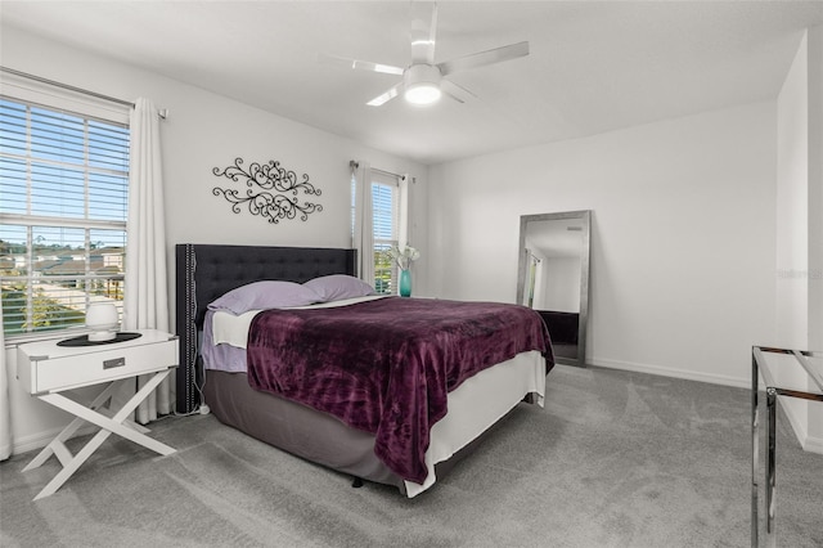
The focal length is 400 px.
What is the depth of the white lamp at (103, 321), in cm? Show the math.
Opposite edges: (101, 301), (101, 341)
Actual size ~ 23.7 cm
Apparent size = 341 - 301 = 40 px
Depth = focal length * actual size / apparent size = 400 * 23.7 / 40 = 237.0 cm
